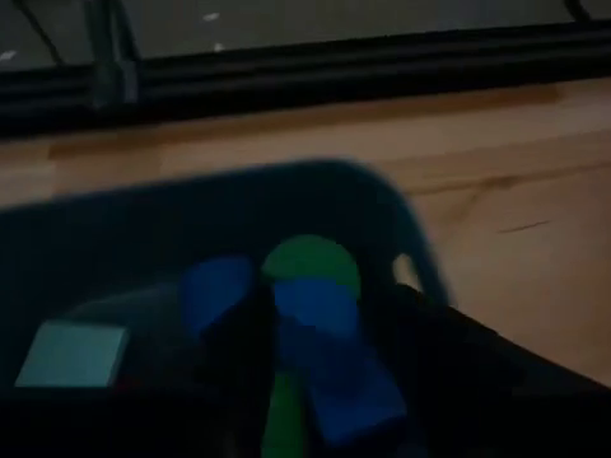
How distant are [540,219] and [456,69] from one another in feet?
0.313

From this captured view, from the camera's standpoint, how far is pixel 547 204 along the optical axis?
215 mm

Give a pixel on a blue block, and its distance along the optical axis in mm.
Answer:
(334, 374), 133 mm

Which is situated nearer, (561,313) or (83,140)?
(561,313)

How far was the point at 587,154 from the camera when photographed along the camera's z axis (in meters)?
0.232

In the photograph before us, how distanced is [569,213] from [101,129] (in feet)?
0.816

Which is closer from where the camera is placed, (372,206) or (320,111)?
(372,206)

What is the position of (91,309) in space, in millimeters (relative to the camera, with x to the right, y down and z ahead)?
(-89, 34, 168)

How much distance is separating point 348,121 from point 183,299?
0.134m

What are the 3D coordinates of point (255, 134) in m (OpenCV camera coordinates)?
(-0.027, -0.051, 0.223)

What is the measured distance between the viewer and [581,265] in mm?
199

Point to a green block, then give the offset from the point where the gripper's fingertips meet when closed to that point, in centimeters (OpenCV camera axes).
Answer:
(311,262), offset (-0.6, -0.8, 4.2)

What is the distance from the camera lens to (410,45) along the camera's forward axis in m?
0.236

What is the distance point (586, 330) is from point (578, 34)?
181 millimetres

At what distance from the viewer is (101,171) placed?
8.13 inches

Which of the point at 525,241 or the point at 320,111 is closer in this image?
the point at 525,241

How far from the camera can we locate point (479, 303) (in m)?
0.187

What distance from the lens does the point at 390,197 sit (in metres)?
0.141

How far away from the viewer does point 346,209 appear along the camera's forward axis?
15.7cm
